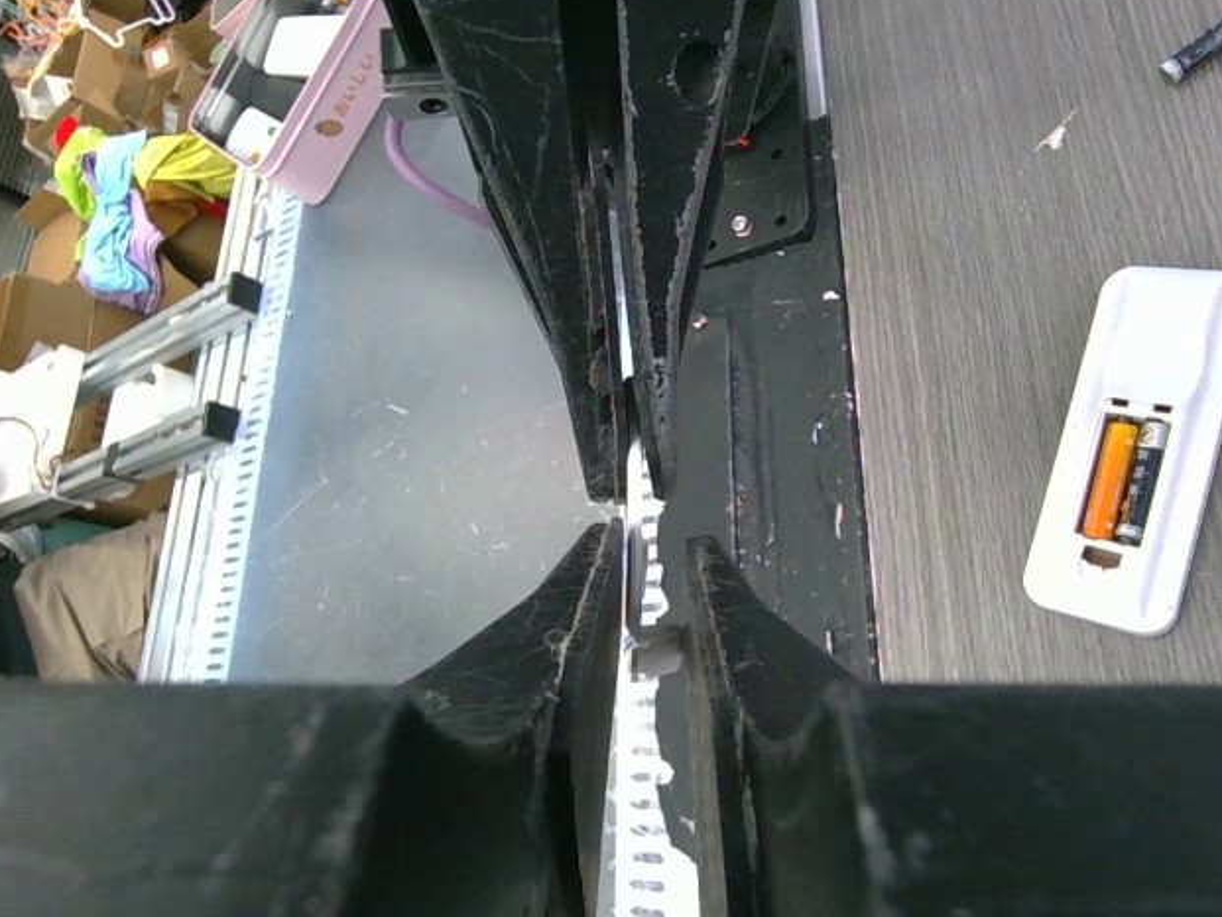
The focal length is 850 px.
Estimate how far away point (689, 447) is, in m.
0.422
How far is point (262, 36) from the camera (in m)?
0.768
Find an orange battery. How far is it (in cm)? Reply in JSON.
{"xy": [1110, 479], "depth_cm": 29.6}
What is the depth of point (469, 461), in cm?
50.9
